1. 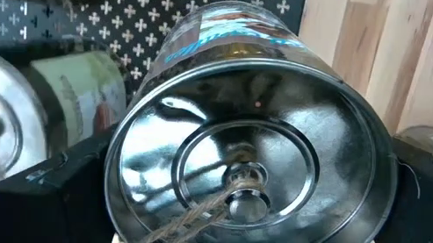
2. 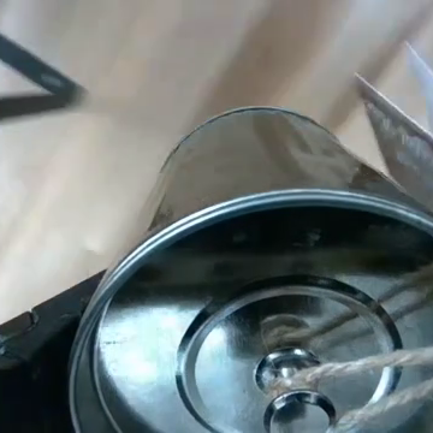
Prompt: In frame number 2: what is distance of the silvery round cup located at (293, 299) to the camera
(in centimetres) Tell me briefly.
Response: Depth: 7.6 cm.

